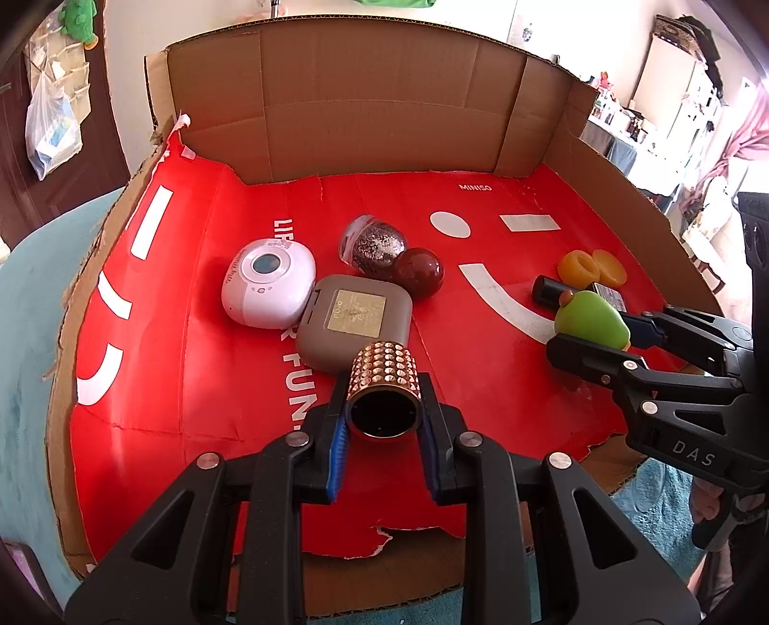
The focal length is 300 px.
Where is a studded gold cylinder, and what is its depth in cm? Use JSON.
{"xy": [383, 406], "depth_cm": 10.7}
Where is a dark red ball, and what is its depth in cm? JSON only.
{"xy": [417, 269], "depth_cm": 14.6}
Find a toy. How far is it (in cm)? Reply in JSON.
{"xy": [586, 315], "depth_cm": 12.3}
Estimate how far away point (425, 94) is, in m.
0.190
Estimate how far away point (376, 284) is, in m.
0.141
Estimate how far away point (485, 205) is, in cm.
23.8
